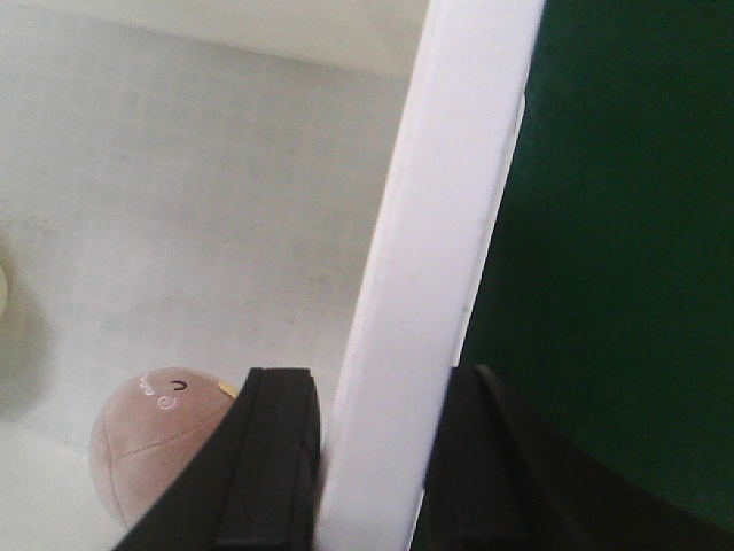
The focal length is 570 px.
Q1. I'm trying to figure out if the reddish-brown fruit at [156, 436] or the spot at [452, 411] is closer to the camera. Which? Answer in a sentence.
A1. The nearer one is the spot at [452, 411].

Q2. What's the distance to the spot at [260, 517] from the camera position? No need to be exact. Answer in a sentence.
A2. The camera is 7 cm from the spot at [260, 517].

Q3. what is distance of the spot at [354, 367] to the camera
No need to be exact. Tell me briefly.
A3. Depth: 9 cm.

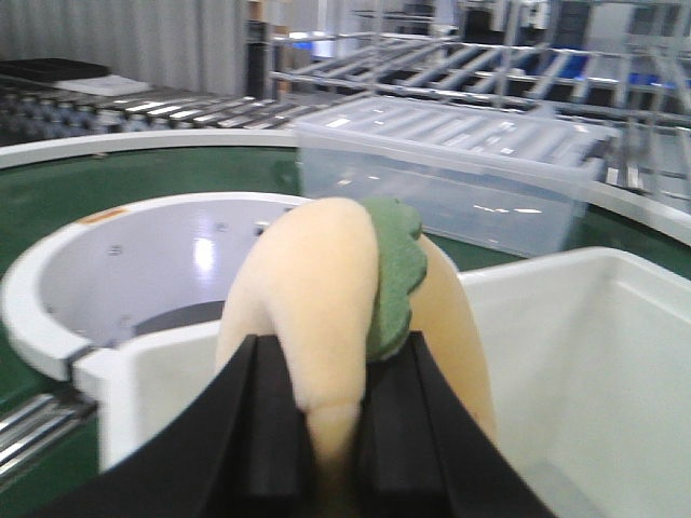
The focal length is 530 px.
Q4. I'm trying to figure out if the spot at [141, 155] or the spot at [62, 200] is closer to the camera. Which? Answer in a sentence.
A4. The nearer one is the spot at [62, 200].

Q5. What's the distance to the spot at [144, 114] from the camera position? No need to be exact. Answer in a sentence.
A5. The camera is 208 cm from the spot at [144, 114].

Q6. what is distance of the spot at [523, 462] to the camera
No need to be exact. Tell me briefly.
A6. Depth: 49 cm.

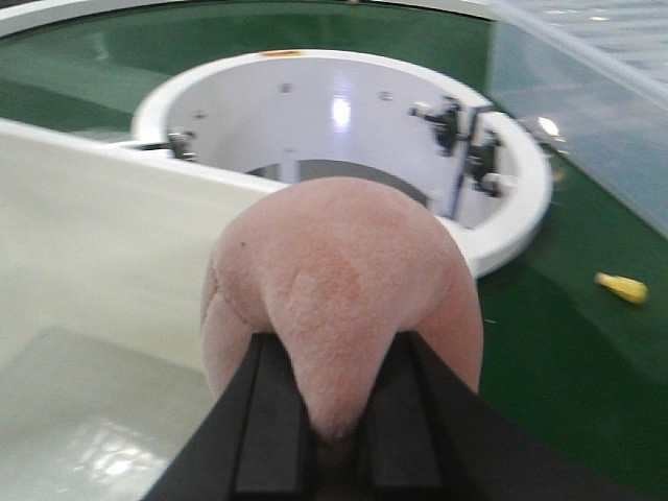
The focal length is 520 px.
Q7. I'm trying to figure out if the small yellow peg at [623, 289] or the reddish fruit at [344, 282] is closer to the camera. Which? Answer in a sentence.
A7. The nearer one is the reddish fruit.

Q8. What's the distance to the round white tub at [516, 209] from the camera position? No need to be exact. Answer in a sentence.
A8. The camera is 65 cm from the round white tub at [516, 209].

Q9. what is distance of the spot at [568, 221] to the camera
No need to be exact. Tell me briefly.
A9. Depth: 69 cm.

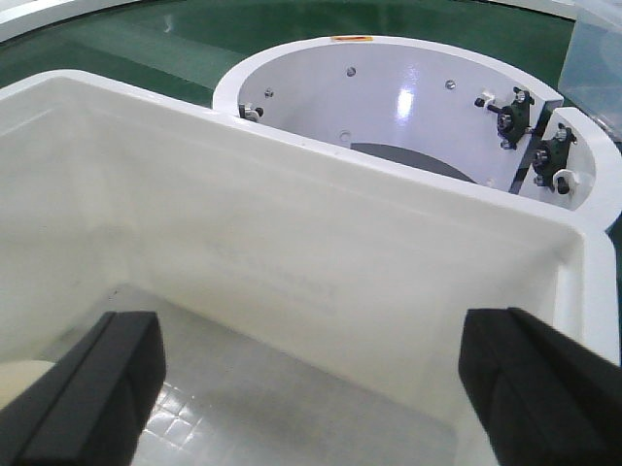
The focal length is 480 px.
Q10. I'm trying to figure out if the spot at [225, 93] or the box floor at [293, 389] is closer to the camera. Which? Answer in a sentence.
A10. The nearer one is the box floor at [293, 389].

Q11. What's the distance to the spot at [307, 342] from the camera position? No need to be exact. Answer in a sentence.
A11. The camera is 41 cm from the spot at [307, 342].

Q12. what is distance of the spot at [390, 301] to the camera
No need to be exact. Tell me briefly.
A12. Depth: 34 cm.

